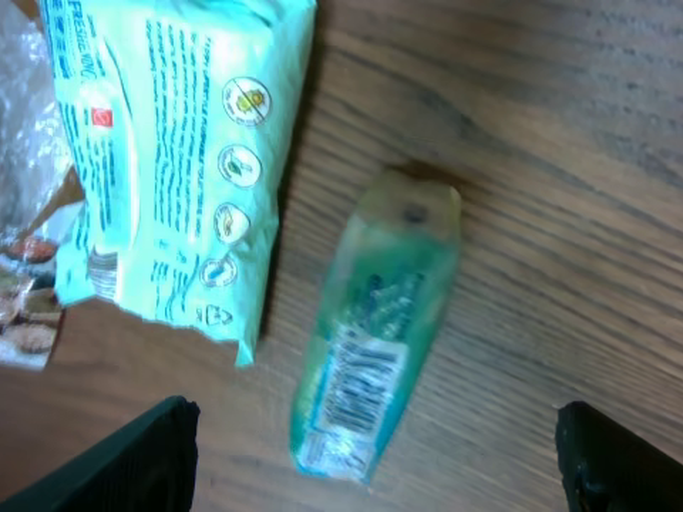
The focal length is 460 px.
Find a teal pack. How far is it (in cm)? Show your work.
Location: (387, 285)
Edges: (319, 313), (430, 345)
Span in pixels = sqrt((430 - 319)^2 + (345 - 313)^2) = 116 px
Actual span: about 2.8 cm
Distance from the camera = focal length * actual span / span in pixels = 460 * 2.8 / 116 = 11.1 cm
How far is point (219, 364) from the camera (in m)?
0.190
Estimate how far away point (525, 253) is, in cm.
14.5
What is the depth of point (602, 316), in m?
0.145
